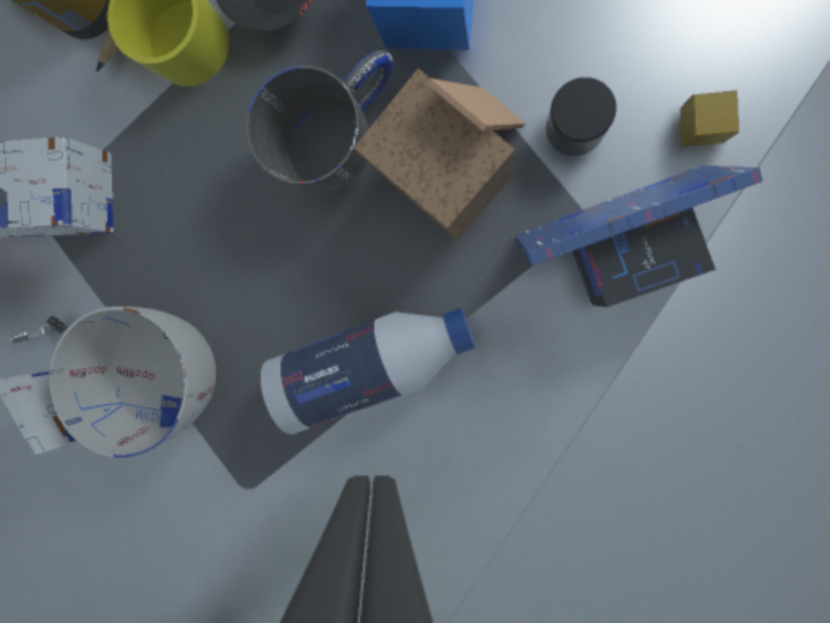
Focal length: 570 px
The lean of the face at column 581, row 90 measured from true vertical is 90°.
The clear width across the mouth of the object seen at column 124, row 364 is 4 inches.
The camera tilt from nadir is 9°.
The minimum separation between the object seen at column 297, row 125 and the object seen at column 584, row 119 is 4 inches.
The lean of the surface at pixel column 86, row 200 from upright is 0°.
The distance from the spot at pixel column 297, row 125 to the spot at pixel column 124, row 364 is 9 inches.
